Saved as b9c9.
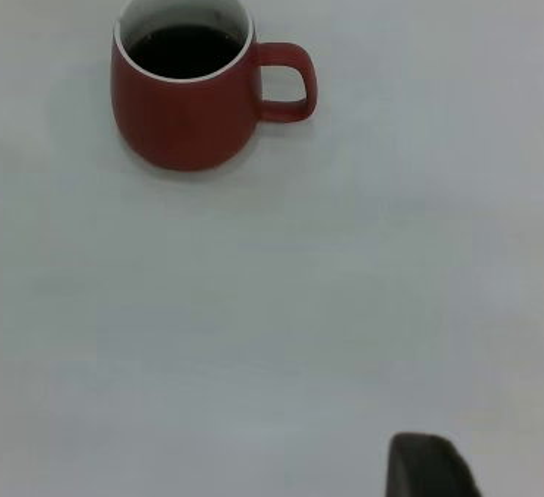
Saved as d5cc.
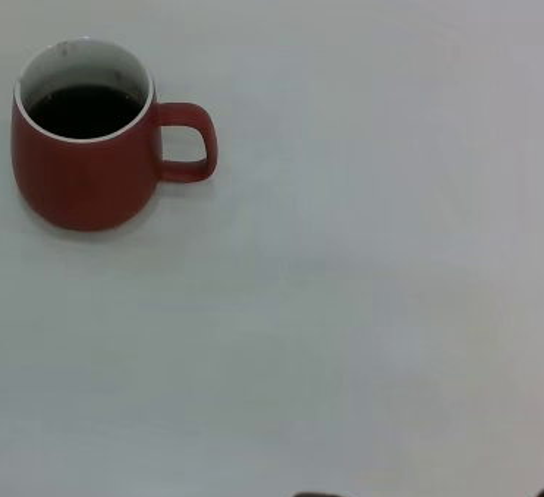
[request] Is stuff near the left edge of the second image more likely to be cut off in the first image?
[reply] No
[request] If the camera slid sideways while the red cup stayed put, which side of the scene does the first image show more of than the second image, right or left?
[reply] Left
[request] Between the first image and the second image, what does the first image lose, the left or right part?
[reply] Right
